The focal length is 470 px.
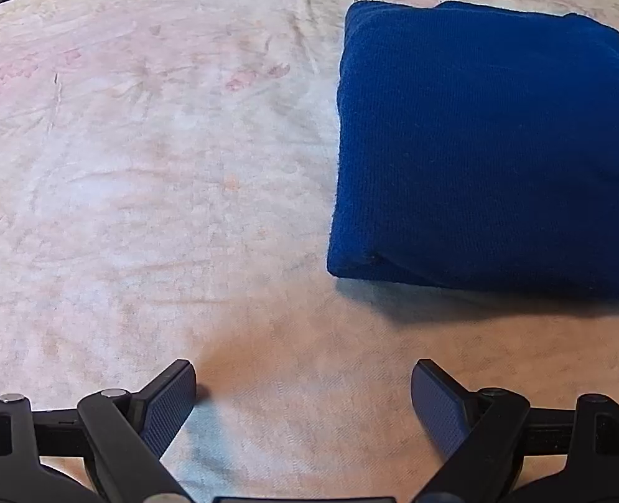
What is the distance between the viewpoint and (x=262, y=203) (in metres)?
0.23

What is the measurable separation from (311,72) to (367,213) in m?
0.18

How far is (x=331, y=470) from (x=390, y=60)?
0.19m

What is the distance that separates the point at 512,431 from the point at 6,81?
0.47 meters

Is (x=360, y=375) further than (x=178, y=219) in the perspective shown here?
No

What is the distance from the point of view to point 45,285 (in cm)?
20.0

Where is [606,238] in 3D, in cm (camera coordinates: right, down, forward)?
(12.9, -0.6, 17.3)

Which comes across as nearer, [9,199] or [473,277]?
[473,277]

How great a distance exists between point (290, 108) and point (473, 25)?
0.422ft

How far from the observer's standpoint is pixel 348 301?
0.19 metres

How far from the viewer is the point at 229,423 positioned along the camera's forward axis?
0.506 ft

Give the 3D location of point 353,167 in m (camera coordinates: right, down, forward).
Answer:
(0.017, -0.034, 0.185)

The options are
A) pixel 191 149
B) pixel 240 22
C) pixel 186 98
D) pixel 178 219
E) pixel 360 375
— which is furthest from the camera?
pixel 240 22

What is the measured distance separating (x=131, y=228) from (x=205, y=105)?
112 mm

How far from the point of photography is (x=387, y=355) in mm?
169

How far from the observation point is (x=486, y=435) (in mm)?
78

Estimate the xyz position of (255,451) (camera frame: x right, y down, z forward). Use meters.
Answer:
(-0.018, 0.067, 0.147)

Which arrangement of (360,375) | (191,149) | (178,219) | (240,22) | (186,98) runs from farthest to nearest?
(240,22) → (186,98) → (191,149) → (178,219) → (360,375)

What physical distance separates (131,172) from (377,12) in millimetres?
179

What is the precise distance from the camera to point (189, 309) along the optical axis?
18.7 centimetres

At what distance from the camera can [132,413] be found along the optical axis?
0.10 metres

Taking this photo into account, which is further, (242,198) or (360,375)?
(242,198)

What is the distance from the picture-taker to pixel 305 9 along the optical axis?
0.39 metres
